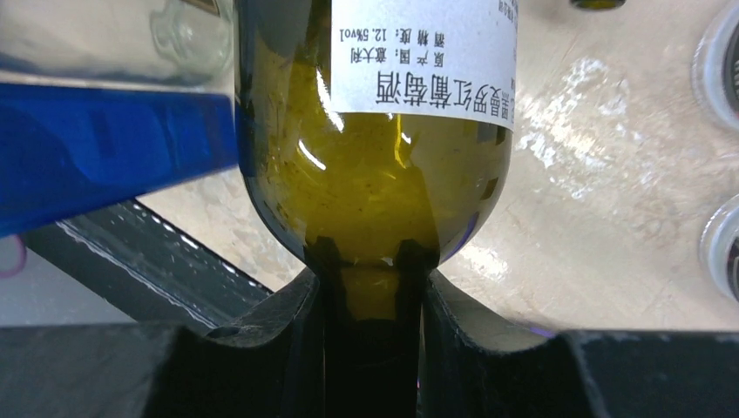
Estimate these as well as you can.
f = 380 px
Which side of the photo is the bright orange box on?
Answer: The left, but it's blue, not orange.
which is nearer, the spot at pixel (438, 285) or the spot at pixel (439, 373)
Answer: The spot at pixel (439, 373).
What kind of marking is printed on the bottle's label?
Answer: Dark Chinese text, upside down
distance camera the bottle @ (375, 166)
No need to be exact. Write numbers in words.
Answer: Ninety-two millimetres.
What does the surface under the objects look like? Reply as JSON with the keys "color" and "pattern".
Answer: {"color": "beige", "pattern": "marbled"}
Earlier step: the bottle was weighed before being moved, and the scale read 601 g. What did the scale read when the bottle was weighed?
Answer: 601 g
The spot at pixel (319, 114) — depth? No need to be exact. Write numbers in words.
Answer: Ninety millimetres.
